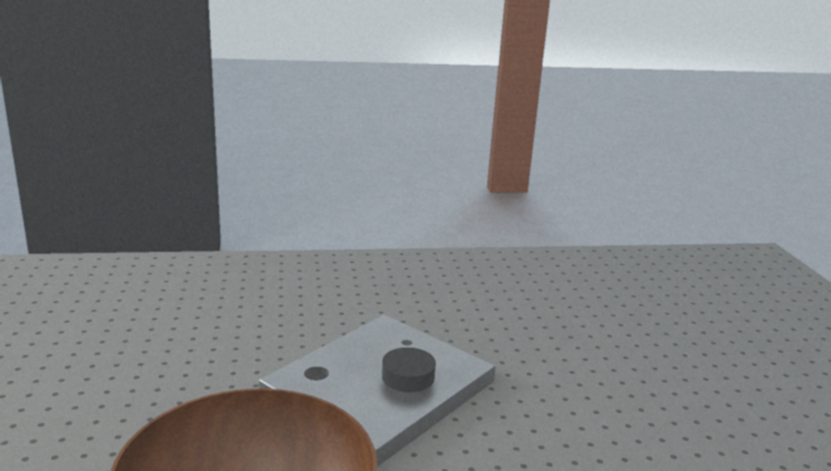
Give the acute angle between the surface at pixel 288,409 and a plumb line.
15 deg.

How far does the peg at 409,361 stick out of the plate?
1.3 centimeters.

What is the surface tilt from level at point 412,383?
90 deg.

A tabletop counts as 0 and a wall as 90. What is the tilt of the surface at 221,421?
66 deg.

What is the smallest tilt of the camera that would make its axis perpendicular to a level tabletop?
67 deg.

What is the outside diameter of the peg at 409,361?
3.9 centimeters.

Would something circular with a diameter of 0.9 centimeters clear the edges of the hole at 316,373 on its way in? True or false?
True.

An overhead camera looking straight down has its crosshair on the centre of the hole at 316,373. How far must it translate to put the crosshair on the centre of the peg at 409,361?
6.7 centimeters.

